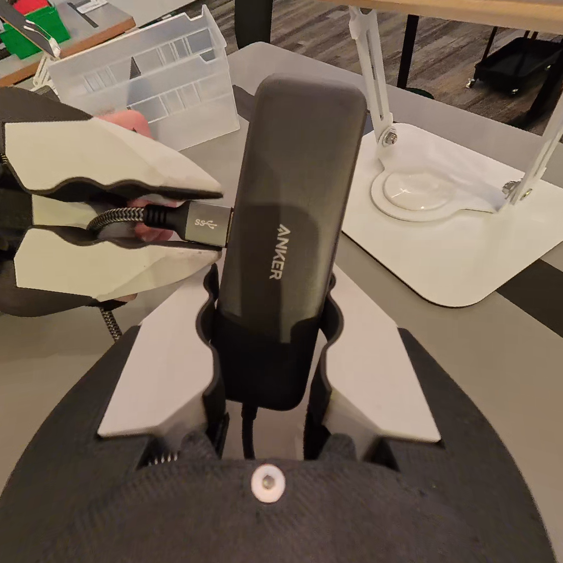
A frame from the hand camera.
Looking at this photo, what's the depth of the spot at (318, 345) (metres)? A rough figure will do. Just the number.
0.22
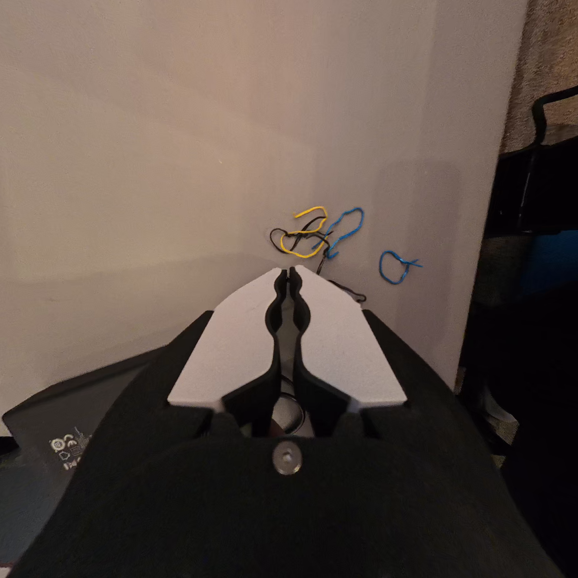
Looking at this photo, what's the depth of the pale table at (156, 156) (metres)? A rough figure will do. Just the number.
0.14
